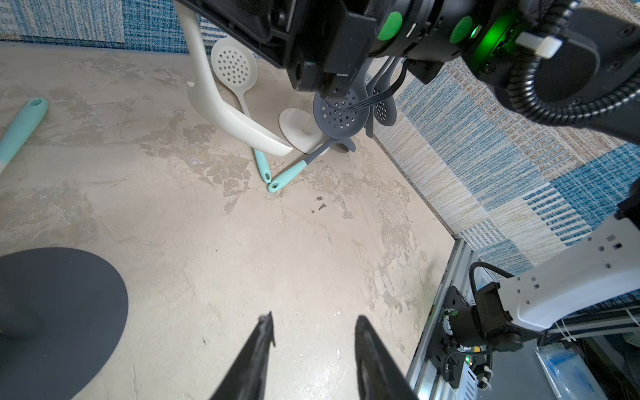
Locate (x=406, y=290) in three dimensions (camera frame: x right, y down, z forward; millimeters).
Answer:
(174, 171, 484)

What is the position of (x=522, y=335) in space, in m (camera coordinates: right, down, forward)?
(0.329, 0.206, 0.394)

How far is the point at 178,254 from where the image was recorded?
296 millimetres

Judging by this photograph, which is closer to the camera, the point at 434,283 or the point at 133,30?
the point at 133,30

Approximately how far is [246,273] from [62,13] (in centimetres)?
46.5

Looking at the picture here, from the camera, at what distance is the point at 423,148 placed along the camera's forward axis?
709 millimetres

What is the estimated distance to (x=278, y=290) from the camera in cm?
34.4

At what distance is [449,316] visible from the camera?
0.477 m

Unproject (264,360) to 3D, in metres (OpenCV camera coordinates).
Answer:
(-0.019, 0.051, 0.080)

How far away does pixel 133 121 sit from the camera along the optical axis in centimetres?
34.6

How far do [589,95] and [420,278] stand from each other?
44.3 cm

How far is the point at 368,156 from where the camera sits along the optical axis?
0.661 metres

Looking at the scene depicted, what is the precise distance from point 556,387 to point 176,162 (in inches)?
36.41

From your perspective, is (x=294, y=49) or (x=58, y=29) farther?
(x=58, y=29)

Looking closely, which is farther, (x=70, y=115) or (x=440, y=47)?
(x=70, y=115)

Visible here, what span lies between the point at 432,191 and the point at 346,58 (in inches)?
27.92

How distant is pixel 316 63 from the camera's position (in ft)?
0.368

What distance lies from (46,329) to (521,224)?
2.859 feet

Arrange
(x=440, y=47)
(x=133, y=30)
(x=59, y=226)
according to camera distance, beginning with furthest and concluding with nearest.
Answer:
(x=133, y=30), (x=59, y=226), (x=440, y=47)

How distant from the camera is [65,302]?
0.725 feet

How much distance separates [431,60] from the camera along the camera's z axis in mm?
159

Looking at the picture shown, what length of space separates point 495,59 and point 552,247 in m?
0.662

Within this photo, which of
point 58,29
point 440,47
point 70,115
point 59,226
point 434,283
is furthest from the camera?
point 434,283
